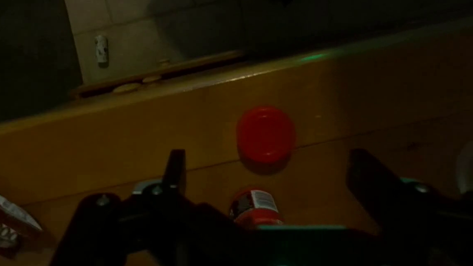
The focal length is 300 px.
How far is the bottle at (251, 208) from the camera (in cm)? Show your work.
Real size ~ 4.6 cm
Opposite edges: (229, 212), (276, 205)
Size in pixels = sqrt((276 - 229)**2 + (212 - 205)**2) = 48 px
Depth = focal length * real size / size in pixels = 300 * 4.6 / 48 = 28.8 cm
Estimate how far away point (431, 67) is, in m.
0.282
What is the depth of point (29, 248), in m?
0.334
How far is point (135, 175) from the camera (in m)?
0.311
